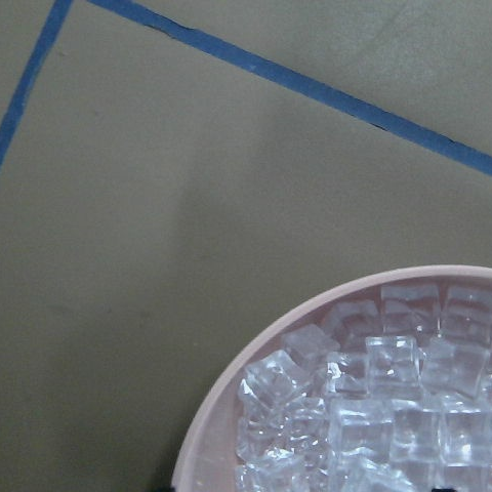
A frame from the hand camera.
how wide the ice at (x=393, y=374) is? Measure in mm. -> 21
